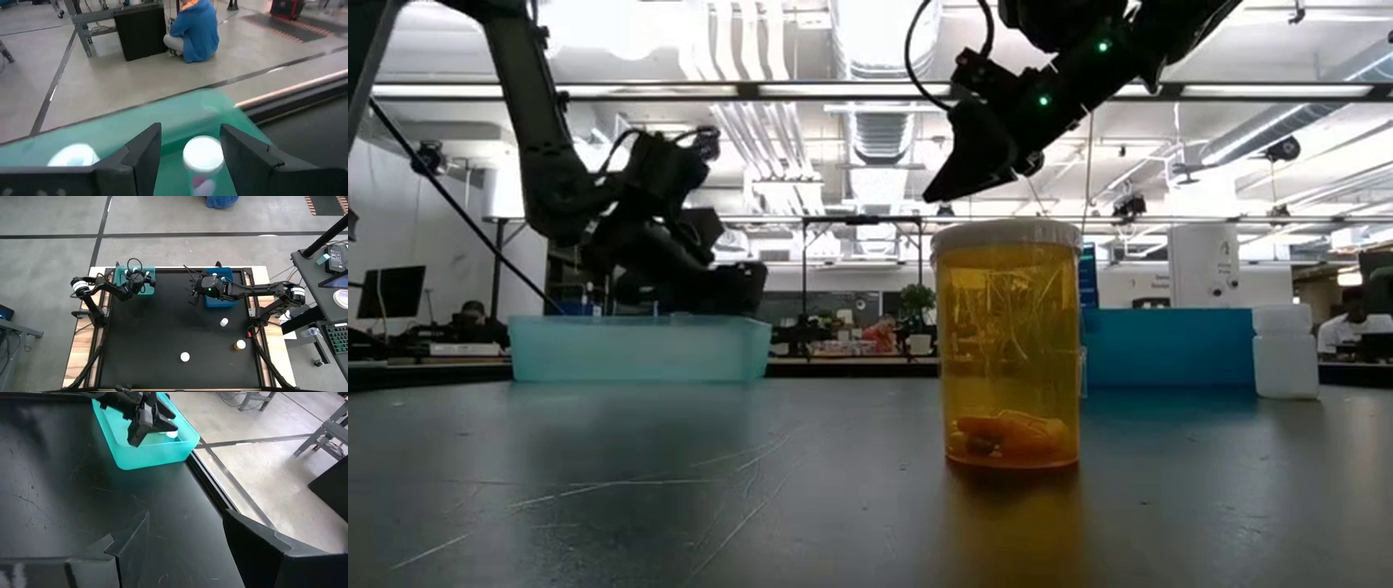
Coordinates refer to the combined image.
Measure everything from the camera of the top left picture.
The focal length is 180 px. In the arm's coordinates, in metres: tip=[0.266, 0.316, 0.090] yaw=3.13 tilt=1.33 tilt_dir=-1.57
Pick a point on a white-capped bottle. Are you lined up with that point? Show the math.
White-capped bottle: at (202, 155)
Spot straight below the gripper: (191, 146)
Error right in the image ≈ 0.007 m
Error up in the image ≈ -0.007 m
Image right, in the arm's axes = (cos(yaw), sin(yaw)) = (cos(3.13), sin(3.13)) = (-1.000, 0.012)
Image up, in the arm's axes = (-sin(yaw), cos(yaw)) = (-0.012, -1.000)
Move = error right × image right + error up × image up = 0.007 × (-1.000, 0.012) + (-0.007) × (-0.012, -1.000) = (-0.007, 0.007) m
New position = tip + move = (0.266, 0.316) + (-0.007, 0.007) = (0.259, 0.323) m
Length of the move = √((-0.007)² + 0.007²) = 0.010 m
Lined up (within 0.02 m)? 0.010 < 0.02, so yes
